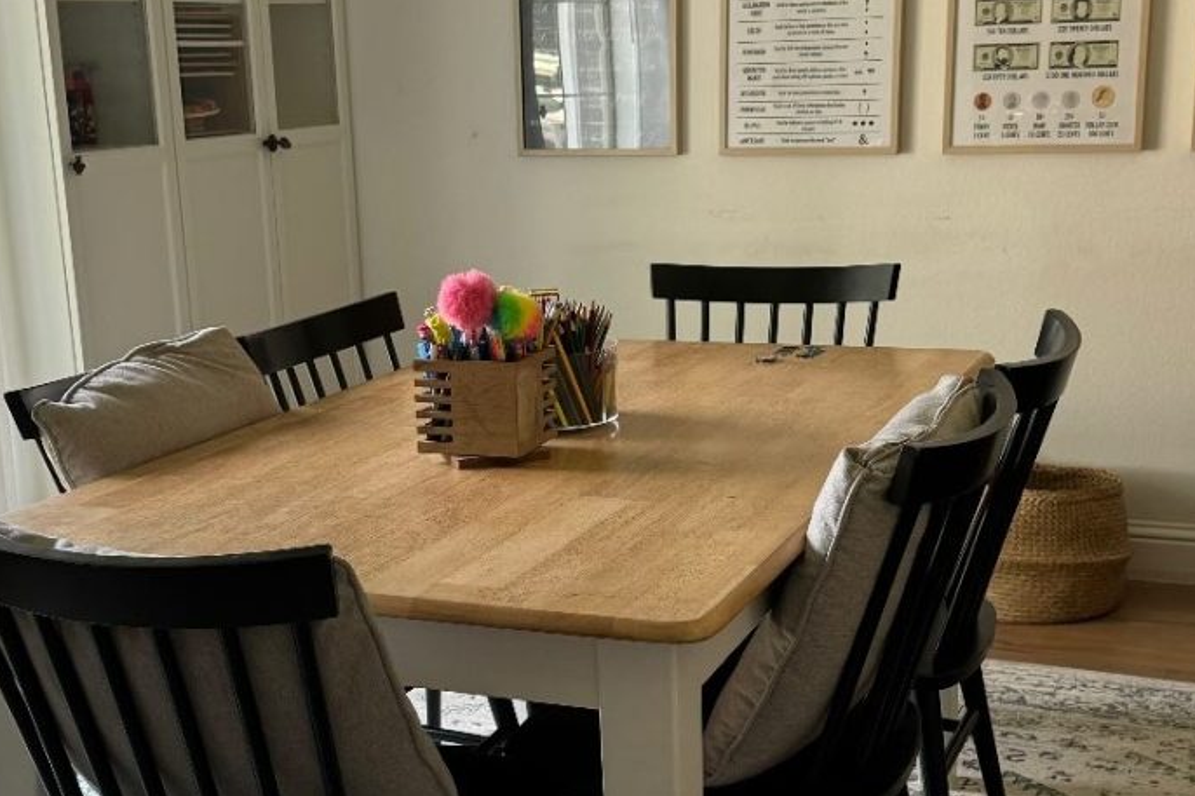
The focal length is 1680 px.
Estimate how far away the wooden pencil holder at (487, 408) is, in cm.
217.4
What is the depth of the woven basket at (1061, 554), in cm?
366.2
